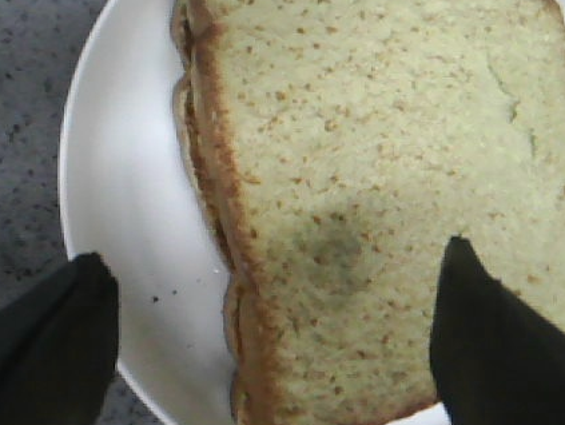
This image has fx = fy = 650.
Camera distance of the surface at 23,242?
(1) 613 mm
(2) 340 mm
(3) 189 mm
Answer: 3
What distance is the surface at 520,70 from the camera at?
(1) 187 mm
(2) 975 mm
(3) 324 mm
(4) 562 mm
Answer: 1
I'd like to know the distance between the surface at 339,48 and the surface at 207,345.
(1) 51 mm
(2) 94 mm
Answer: 2
i need the depth for the surface at 119,279
(1) 184 mm
(2) 52 mm
(3) 345 mm
(4) 98 mm
Answer: 1
Looking at this photo, what's the depth of the surface at 207,345?
(1) 586 mm
(2) 339 mm
(3) 197 mm
Answer: 3
Distance of the surface at 182,320 from camera < 80 mm?
(1) No
(2) Yes
Answer: 1
